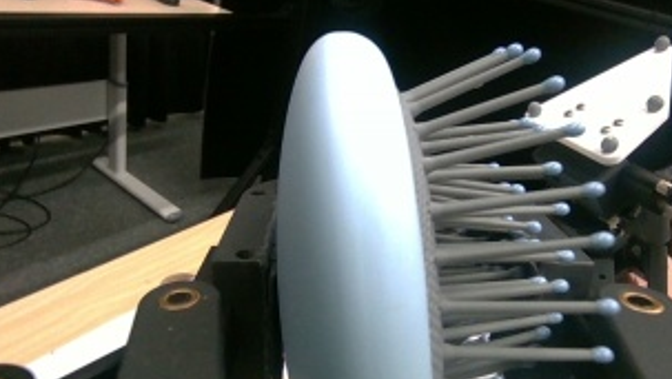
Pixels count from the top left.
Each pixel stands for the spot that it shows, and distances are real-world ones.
| the spot at pixel (187,202) ↔ the spot at pixel (129,94) distance | 0.68 m |
| the spot at pixel (52,273) depth value | 1.41 m |
| measured depth of the spot at pixel (187,202) | 1.87 m |
| the spot at pixel (154,344) camera depth | 0.06 m |
| sensor-to-spot at pixel (129,94) distance | 2.18 m |
